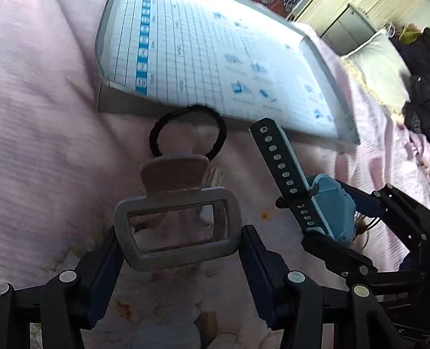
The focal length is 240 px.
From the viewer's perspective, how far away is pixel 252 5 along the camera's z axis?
0.33m

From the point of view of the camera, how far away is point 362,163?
35.8cm

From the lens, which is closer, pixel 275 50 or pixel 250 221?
pixel 250 221

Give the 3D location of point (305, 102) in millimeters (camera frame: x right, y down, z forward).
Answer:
(135, -103, 322)

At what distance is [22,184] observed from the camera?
0.337 ft

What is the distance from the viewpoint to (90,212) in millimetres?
129

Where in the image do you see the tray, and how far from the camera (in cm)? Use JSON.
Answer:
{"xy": [105, 93], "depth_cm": 14.9}

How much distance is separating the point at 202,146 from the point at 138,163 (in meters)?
0.06

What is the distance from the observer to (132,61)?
19.9 cm

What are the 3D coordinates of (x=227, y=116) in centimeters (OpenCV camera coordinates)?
(1.1, -4.9, 19.6)

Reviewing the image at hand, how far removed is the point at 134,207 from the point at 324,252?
0.402 feet

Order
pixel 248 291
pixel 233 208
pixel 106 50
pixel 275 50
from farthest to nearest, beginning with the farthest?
pixel 275 50, pixel 106 50, pixel 248 291, pixel 233 208

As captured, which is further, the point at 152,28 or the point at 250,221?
the point at 152,28

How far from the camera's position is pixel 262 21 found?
0.35m

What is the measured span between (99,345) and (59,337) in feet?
0.18

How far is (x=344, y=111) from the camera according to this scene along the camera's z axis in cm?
34.2

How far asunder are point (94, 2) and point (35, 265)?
278mm

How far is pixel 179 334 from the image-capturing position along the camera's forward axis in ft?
0.34
